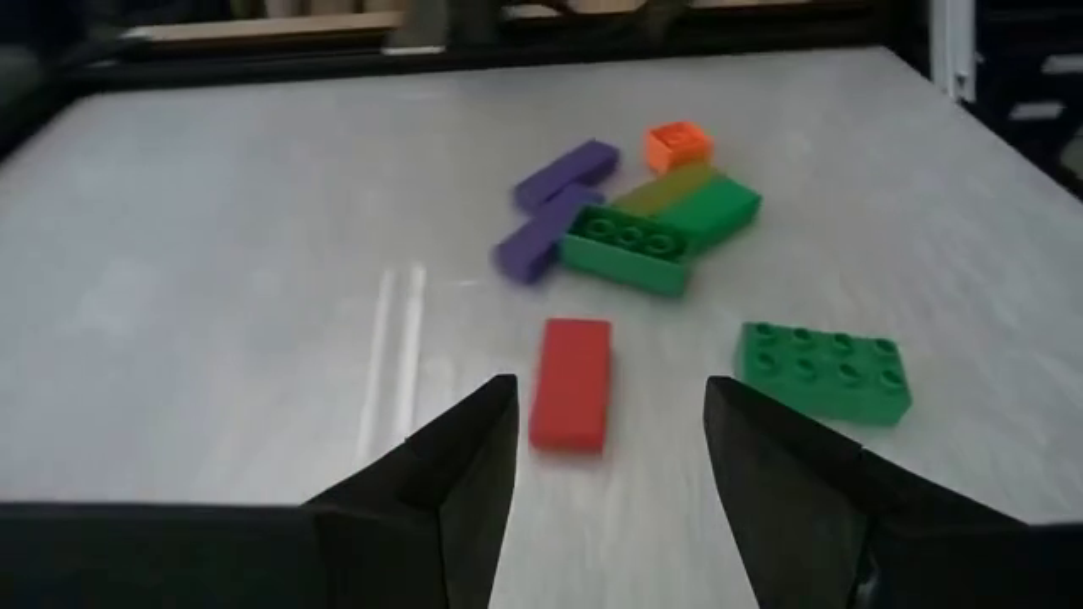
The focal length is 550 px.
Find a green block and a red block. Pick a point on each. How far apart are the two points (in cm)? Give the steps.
Green block: pixel (833, 374), depth ≈ 22.2 cm
Red block: pixel (572, 369), depth ≈ 23.6 cm
Offset across the image ≈ 10.6 cm
Depth offset = 23.6 - 22.2 = 1.4 cm
Total distance = √(offset across the image² + depth offset²) = √(10.6² + 1.4²) = 10.7 cm
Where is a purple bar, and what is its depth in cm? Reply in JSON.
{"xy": [584, 166], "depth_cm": 34.3}
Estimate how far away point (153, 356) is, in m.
0.271
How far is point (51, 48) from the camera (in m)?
0.472
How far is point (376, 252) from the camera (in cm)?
31.8
